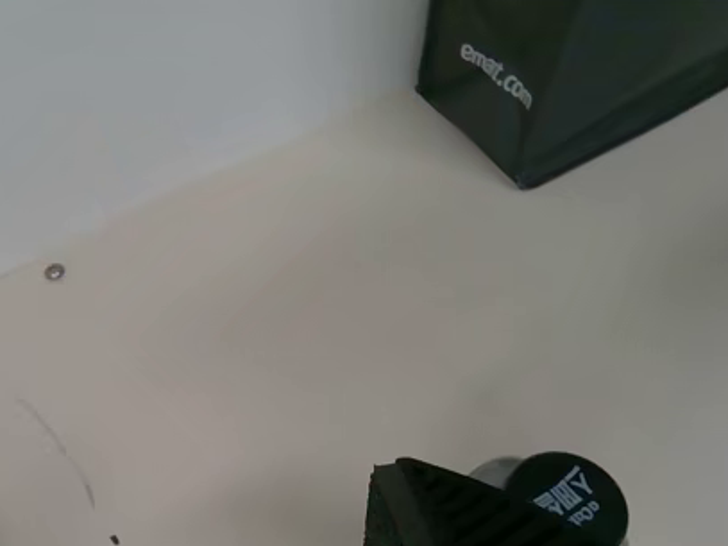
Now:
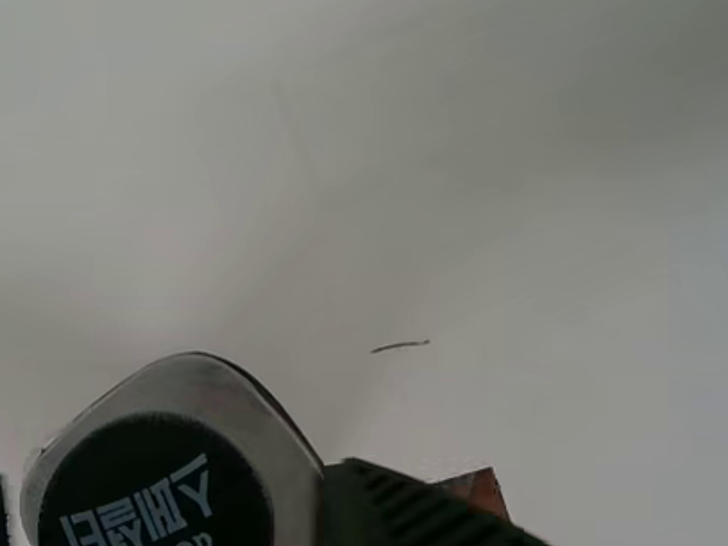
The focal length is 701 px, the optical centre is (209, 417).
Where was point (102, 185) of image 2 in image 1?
[326, 414]
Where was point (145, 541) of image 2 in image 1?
[562, 512]
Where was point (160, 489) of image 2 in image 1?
[562, 485]
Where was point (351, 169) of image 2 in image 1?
[489, 378]
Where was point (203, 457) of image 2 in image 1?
[577, 467]
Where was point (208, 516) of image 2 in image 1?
[591, 493]
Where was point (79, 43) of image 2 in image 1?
[289, 334]
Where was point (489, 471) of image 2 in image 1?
out of view
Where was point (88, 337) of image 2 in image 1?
[342, 514]
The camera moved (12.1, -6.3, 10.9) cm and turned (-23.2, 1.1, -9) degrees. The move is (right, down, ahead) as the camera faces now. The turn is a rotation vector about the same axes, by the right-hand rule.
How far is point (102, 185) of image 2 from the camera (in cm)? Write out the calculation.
In image 1: (326, 414)
Lens distortion: small
Corrected for the turn = (326, 414) rotated by (23.2, -1.1, 9) degrees = (344, 135)
Disparity in x = 344 - 102 = 242 px
Pixels from centre = 344 - 209 = 135 px
Depth = (focal length * move right - pixels from centre * move ahead) / disparity = (701 * 12.1 - 135 * 10.9) / 242 = (8482.1 - 1471.5) / 242 = 7010.6 / 242 = 29.0 cm
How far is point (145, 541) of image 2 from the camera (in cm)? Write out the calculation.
In image 1: (562, 512)
Lens distortion: small
Corrected for the turn = (562, 512) rotated by (23.2, -1.1, 9) degrees = (553, 279)
Disparity in x = 553 - 145 = 408 px
Pixels from centre = 553 - 209 = 344 px
Depth = (focal length * move right - pixels from centre * move ahead) / disparity = (701 * 12.1 - 344 * 10.9) / 408 = (8482.1 - 3749.6) / 408 = 4732.5 / 408 = 11.6 cm
